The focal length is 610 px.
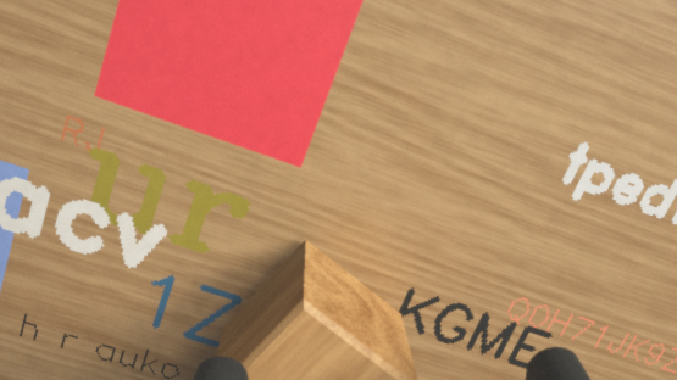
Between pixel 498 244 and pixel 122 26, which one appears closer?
pixel 122 26

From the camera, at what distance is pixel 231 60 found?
0.14 metres

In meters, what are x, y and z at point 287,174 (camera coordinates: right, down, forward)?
(-0.013, -0.004, 0.153)

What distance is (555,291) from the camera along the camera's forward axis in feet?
0.55

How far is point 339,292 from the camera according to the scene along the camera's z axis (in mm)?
146

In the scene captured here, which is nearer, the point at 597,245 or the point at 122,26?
the point at 122,26

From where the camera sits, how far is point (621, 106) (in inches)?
5.93

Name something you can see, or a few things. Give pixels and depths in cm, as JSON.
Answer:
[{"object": "cube", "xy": [320, 335], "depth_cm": 13.0}]

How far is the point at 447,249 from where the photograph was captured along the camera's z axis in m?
0.16

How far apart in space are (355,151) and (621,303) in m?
0.09

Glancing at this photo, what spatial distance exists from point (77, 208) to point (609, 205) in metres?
0.14

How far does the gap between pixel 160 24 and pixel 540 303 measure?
122 millimetres

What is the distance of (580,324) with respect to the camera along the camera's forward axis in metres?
0.17

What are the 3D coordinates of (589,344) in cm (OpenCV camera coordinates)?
(7.0, 4.3, 17.2)

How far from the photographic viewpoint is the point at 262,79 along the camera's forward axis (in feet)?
0.48

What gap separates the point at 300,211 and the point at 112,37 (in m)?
0.06

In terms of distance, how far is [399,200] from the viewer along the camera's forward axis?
6.17 inches
